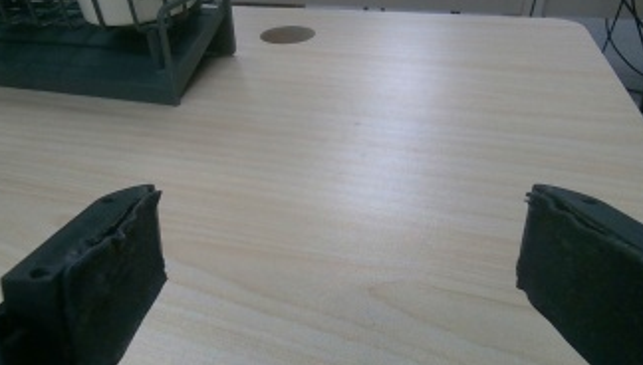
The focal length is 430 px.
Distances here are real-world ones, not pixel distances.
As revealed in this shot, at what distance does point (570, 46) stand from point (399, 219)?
10.15 inches

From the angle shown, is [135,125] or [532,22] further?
[532,22]

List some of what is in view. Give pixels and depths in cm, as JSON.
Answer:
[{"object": "rack", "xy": [66, 46], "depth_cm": 31.5}, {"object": "round grommet", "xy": [288, 34], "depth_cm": 39.0}]

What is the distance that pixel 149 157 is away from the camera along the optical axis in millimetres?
234

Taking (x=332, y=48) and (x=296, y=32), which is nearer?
(x=332, y=48)

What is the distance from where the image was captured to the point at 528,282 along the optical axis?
0.307ft

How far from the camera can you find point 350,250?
0.177 meters

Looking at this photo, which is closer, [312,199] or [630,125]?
[312,199]

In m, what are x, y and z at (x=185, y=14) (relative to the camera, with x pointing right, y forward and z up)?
(-0.097, 0.299, 0.119)

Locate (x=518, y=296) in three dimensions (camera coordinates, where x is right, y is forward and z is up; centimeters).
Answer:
(7.0, 15.8, -4.1)

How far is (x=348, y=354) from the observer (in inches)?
5.53

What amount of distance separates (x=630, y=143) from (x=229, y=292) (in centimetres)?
22.0

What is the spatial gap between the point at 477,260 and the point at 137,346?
128 mm

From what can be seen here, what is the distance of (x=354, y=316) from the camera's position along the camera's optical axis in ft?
0.498

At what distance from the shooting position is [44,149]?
24.2cm

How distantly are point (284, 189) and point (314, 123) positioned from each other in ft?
0.211

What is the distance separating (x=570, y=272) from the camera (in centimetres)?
8.1

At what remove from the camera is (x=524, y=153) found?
0.752 feet
